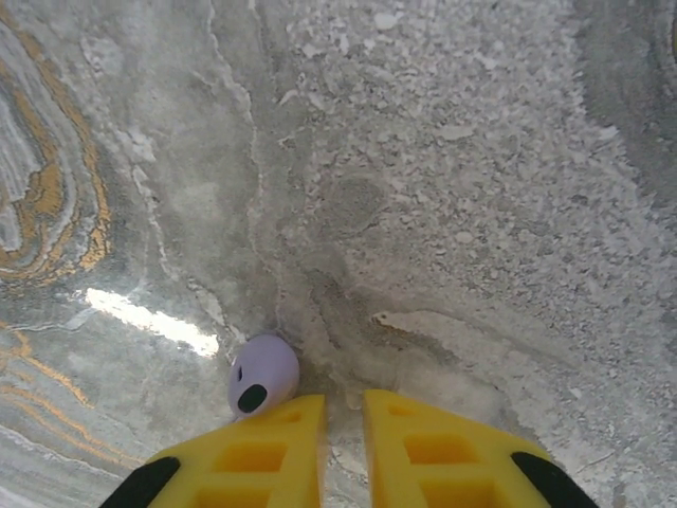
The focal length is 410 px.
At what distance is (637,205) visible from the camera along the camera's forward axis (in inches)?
3.26

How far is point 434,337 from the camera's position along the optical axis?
0.09 meters

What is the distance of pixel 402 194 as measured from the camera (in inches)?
3.14

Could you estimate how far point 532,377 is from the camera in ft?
0.31

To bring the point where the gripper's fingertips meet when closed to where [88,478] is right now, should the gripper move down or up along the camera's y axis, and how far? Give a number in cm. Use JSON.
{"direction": "down", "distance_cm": 1.7}

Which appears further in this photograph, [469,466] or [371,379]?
[371,379]

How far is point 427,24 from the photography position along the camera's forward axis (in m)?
0.07

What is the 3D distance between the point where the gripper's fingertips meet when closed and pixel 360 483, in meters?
0.02

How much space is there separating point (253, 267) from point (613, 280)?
0.08m

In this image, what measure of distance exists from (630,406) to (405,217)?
74 mm

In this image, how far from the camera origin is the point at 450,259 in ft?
0.28

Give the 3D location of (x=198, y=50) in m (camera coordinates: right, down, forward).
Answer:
(-0.024, -0.035, 0.070)

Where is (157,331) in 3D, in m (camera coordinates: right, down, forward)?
(-0.038, 0.016, 0.086)

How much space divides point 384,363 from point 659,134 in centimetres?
7.1

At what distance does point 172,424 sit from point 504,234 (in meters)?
0.08

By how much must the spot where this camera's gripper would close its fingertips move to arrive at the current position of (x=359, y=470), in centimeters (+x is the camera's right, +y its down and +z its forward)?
(0.4, 1.7, 0.6)

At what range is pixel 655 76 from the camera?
2.97 inches

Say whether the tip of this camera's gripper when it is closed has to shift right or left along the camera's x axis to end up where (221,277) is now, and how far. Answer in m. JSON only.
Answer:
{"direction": "left", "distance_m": 0.025}

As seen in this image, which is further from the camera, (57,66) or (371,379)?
(371,379)

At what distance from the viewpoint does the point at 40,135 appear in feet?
0.24

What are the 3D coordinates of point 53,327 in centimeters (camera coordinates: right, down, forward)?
(-5.9, 1.5, 8.4)

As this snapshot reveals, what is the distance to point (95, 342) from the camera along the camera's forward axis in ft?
0.28

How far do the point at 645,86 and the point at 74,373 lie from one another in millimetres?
128

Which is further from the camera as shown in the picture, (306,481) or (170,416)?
(170,416)
